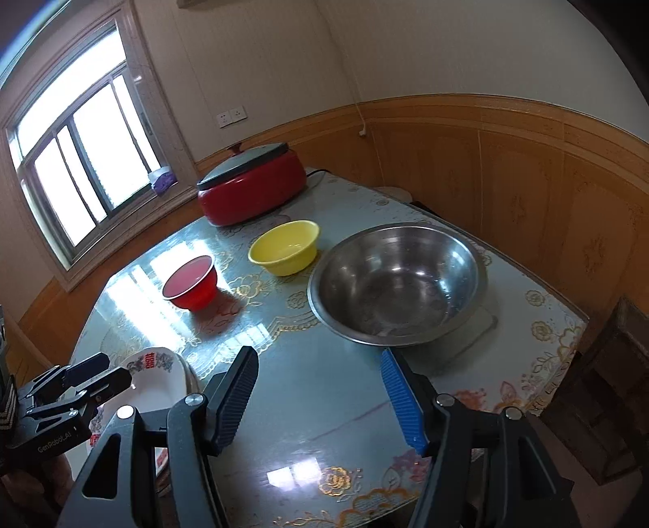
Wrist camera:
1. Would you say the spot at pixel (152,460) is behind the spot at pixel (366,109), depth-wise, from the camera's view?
nope
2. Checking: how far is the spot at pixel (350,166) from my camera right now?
I'd estimate 1566 mm.
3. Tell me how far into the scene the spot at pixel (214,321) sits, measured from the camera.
Its depth is about 355 mm.
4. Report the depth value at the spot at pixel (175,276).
Estimated at 407 mm.
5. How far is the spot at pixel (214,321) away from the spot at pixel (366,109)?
Roughly 1618 mm in a straight line.
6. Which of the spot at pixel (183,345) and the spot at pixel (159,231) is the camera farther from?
It would be the spot at pixel (159,231).
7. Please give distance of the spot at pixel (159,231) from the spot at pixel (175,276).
About 1213 mm apart.
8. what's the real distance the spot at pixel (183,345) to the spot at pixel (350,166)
I get 1579 mm.
